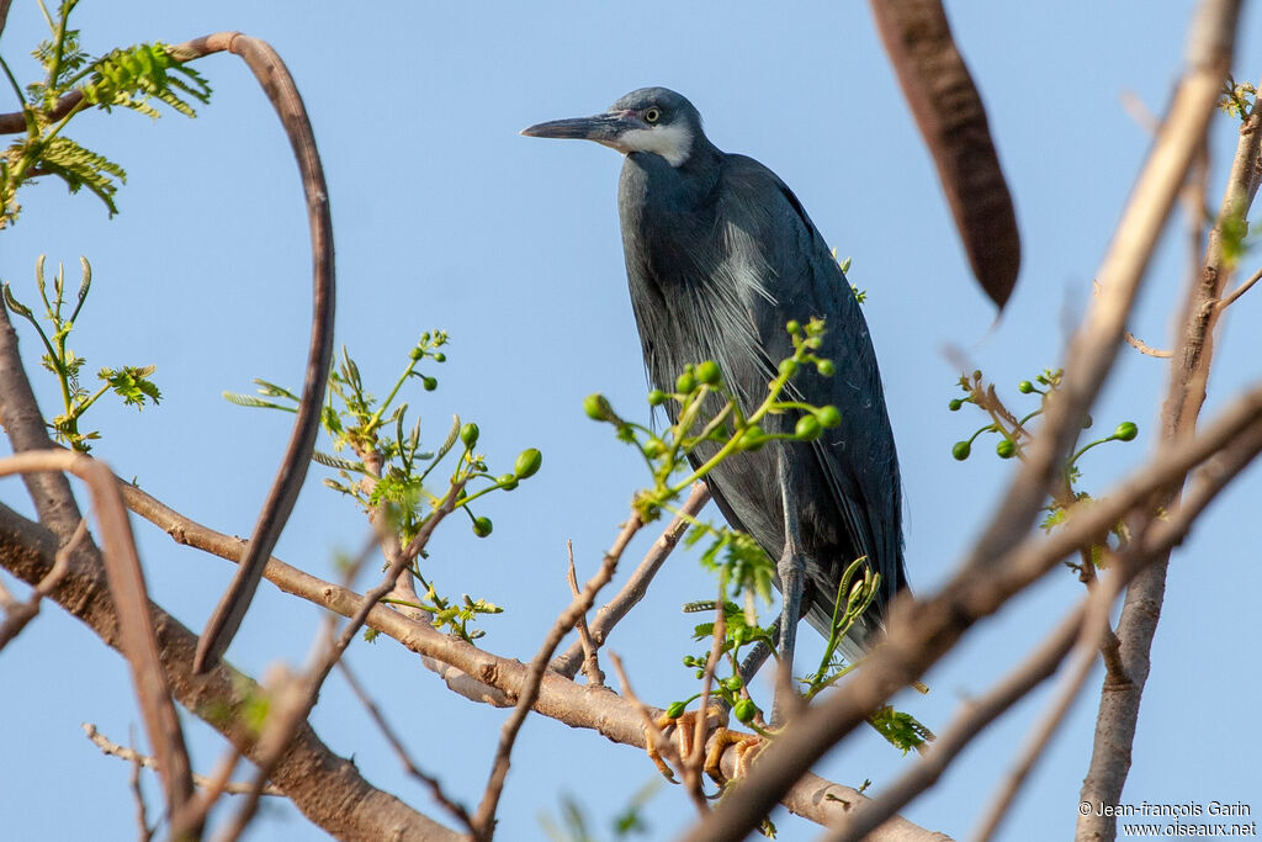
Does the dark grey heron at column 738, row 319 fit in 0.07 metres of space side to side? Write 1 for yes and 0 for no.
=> 0
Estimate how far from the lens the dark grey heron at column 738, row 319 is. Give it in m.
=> 1.58 metres
